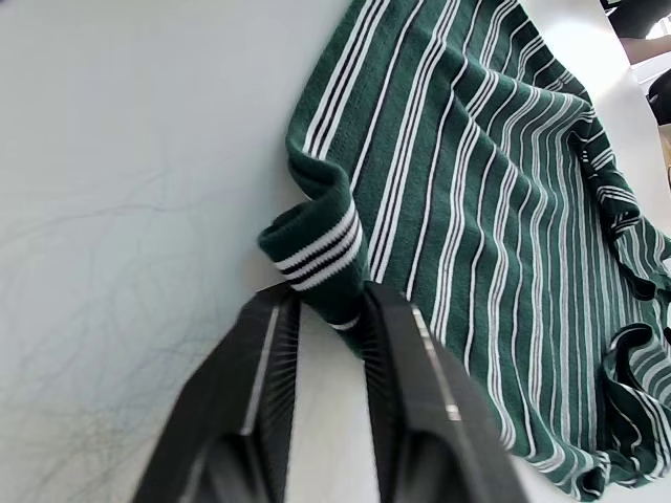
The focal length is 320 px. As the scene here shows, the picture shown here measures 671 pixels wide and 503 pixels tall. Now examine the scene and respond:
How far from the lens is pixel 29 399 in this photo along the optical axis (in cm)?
7.1

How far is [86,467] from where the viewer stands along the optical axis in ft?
0.244

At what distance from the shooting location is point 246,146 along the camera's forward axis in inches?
3.93

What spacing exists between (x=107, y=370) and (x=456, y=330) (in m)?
0.122

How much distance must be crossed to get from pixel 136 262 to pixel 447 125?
149mm

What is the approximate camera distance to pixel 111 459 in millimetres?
76

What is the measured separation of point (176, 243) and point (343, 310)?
4.8 centimetres

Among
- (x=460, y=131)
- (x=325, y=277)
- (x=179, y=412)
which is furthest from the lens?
(x=460, y=131)

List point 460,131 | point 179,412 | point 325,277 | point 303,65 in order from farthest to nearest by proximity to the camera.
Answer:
point 460,131 → point 303,65 → point 325,277 → point 179,412

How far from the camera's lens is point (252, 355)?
0.207 feet

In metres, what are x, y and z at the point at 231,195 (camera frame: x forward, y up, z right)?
(0.095, 0.022, -0.031)

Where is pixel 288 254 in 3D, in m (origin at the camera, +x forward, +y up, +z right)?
(0.080, 0.004, -0.011)

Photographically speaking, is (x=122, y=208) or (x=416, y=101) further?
(x=416, y=101)

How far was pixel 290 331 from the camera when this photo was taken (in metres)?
0.073

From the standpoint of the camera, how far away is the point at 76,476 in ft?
0.241

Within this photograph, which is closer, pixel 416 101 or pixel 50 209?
pixel 50 209

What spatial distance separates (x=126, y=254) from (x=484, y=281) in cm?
14.5

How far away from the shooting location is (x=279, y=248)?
8.0 cm

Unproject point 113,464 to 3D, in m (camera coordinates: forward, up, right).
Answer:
(0.076, -0.047, -0.053)

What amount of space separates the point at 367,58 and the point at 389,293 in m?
0.108

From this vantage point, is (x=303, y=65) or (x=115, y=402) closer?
(x=115, y=402)

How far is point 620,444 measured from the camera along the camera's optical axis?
0.663 ft
